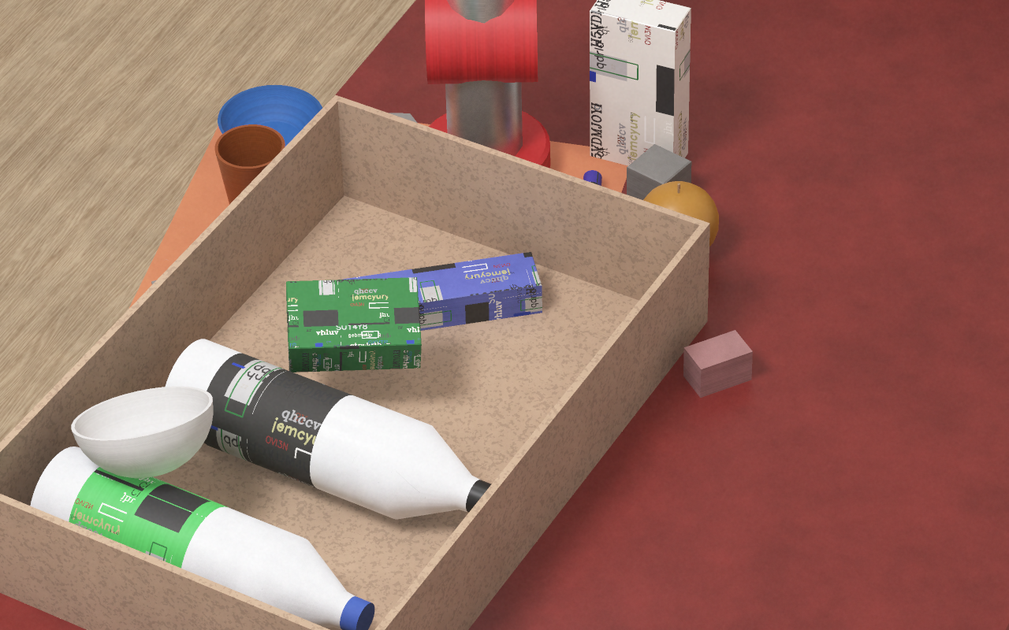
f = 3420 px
| the surface at 340,572 observed depth | 295 cm. |
| point-to-point distance the bottle near 325,435–the block near 717,363 | 38 cm. |
| Euclidean distance the box near 353,324 to the surface at 804,122 | 61 cm. |
